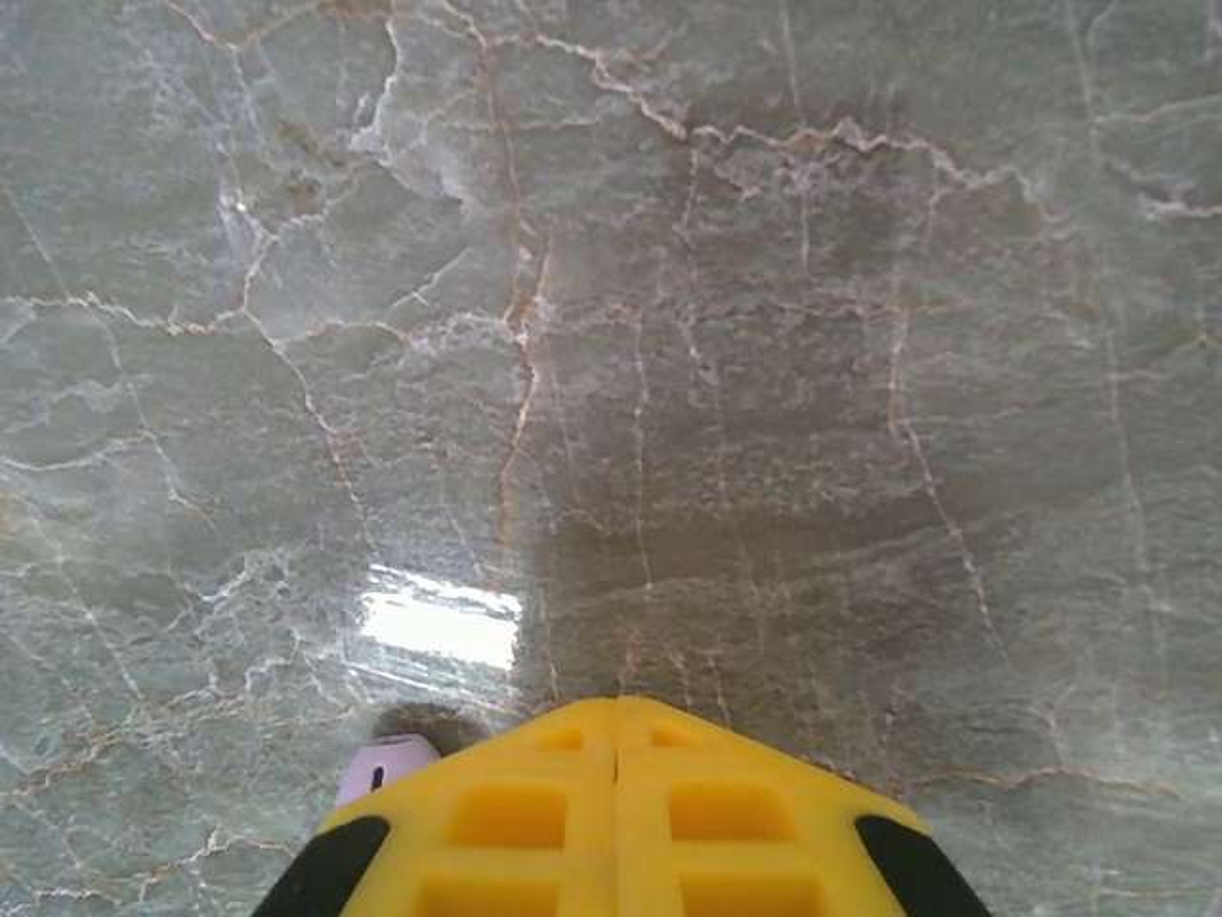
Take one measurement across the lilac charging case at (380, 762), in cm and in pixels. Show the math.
Actual size: about 1.2 cm
Endpoints: (340, 781), (426, 741)
Size in pixels = sqrt((426 - 340)^2 + (781 - 741)^2) = 95 px
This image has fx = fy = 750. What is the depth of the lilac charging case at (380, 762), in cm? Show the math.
Distance = focal length * actual size / size in pixels = 750 * 1.2 / 95 = 9.5 cm
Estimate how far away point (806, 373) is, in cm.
7.7
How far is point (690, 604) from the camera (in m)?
0.087
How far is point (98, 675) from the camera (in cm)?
10.4
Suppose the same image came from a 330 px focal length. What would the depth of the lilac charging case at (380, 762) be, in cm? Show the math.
Distance = focal length * actual size / size in pixels = 330 * 1.2 / 95 = 4.2 cm
